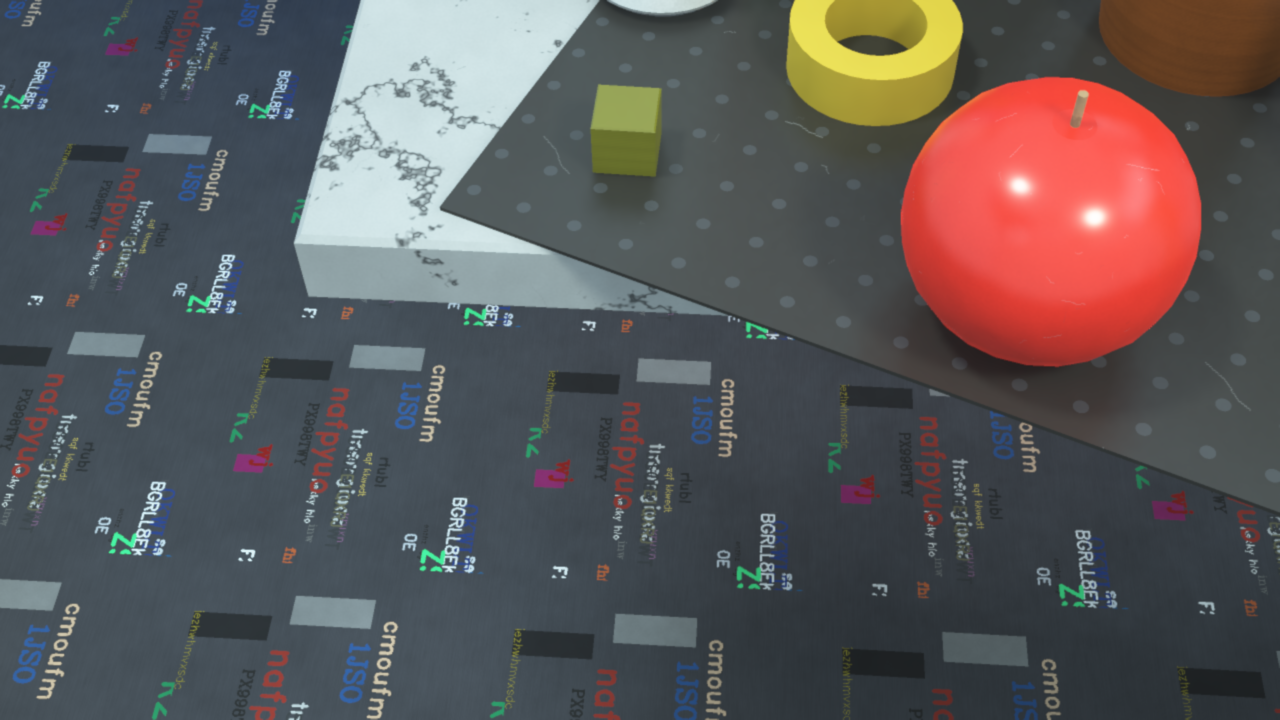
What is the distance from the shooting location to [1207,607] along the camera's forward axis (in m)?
1.142

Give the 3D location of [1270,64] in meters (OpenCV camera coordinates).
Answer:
(0.196, -0.092, 0.489)

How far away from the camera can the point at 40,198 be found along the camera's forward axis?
4.627 feet

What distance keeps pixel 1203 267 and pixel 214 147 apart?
114.9cm

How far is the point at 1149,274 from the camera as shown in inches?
15.25

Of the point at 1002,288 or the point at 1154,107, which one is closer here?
the point at 1002,288

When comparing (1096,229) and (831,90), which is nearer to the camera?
(1096,229)

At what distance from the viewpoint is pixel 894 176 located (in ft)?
1.569

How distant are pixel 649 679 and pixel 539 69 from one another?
26.85 inches

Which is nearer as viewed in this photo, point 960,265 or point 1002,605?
point 960,265

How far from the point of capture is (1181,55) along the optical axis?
0.486m

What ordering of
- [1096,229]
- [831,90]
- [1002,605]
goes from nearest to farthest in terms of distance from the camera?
[1096,229] < [831,90] < [1002,605]

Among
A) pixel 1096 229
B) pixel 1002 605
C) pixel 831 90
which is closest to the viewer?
pixel 1096 229

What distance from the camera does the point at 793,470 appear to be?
1220 millimetres

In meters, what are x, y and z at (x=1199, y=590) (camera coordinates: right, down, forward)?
(0.408, 0.168, 1.151)

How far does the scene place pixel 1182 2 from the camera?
47.0cm

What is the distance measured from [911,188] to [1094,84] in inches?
2.10

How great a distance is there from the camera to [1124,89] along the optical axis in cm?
50.0

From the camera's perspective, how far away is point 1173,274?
0.394 metres

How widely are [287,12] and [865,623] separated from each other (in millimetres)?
853

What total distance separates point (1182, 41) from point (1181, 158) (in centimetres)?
10.0

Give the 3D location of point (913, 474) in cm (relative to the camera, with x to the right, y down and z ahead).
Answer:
(21.1, 8.8, 121.6)

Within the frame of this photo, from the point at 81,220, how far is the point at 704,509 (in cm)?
62.3
